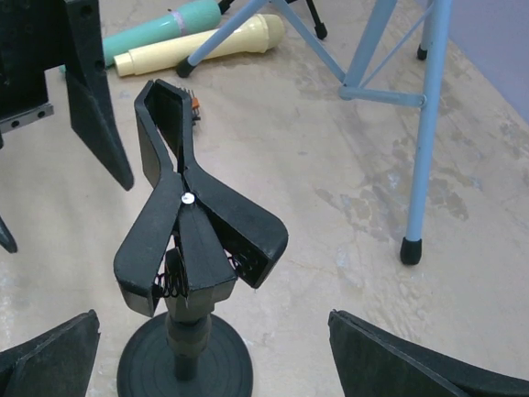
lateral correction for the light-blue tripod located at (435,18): Right: 18.0 centimeters.
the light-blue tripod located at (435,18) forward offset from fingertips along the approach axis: 26.1 centimeters.
